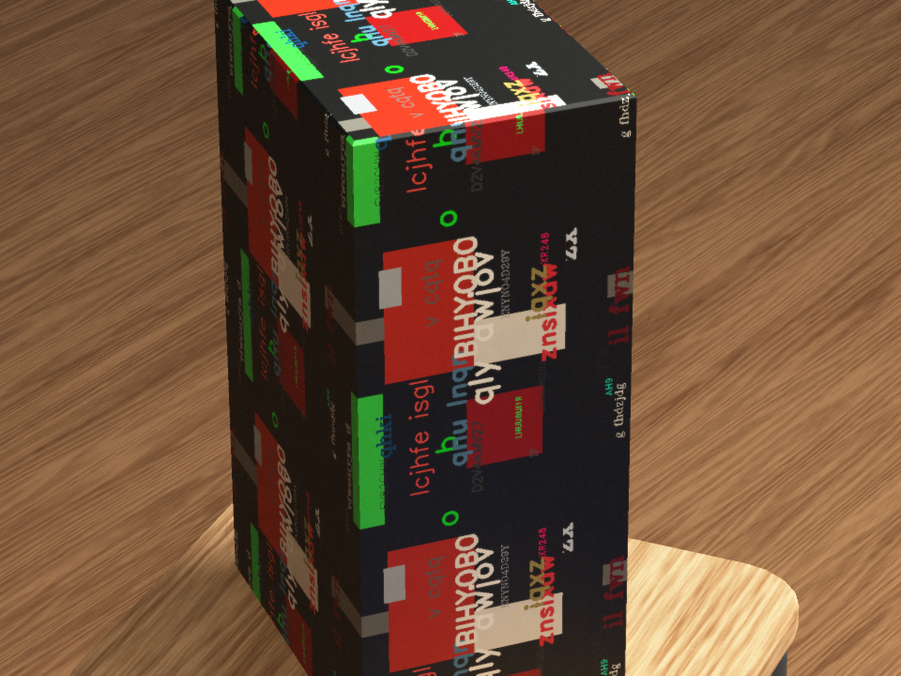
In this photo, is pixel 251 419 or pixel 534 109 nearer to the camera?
pixel 534 109

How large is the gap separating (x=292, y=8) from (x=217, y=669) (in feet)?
0.532

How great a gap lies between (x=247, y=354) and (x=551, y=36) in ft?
0.378

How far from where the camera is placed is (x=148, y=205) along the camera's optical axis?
162.7 centimetres

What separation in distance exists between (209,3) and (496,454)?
102.0cm

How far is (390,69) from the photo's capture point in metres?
0.815

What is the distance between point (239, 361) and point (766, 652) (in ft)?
0.476

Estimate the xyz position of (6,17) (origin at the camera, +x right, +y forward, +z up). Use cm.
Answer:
(-21.7, 181.2, 15.6)

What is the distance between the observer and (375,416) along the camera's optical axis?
81.5 cm

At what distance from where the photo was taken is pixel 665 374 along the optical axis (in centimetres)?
148.9

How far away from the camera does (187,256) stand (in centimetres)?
158.3

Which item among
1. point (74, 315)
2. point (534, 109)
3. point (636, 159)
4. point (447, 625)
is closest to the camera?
point (534, 109)

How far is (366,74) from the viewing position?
0.813 meters

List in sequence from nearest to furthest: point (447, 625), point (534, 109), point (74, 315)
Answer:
1. point (534, 109)
2. point (447, 625)
3. point (74, 315)

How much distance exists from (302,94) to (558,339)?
0.259ft

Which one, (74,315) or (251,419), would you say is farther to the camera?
(74,315)

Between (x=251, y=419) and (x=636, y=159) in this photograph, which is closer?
(x=251, y=419)

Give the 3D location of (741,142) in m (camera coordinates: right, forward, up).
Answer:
(0.132, 1.681, 0.088)

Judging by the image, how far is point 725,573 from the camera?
3.048 feet

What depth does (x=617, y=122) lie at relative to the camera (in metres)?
0.805

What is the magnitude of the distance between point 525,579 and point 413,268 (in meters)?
0.089

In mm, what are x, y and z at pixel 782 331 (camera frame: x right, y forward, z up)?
(136, 1520, 2)

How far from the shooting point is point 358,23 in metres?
0.838
